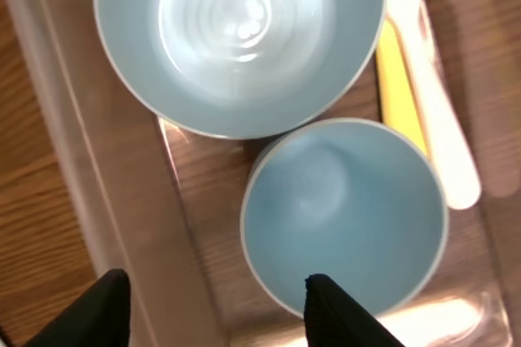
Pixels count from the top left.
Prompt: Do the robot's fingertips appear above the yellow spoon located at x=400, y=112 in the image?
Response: No.

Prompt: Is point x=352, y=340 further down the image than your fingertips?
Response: Yes.

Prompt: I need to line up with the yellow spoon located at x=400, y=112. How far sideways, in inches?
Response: Maybe 3.8 in right.

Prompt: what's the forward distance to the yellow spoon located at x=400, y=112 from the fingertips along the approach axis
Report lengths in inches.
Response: 5.3 in in the pointing direction.

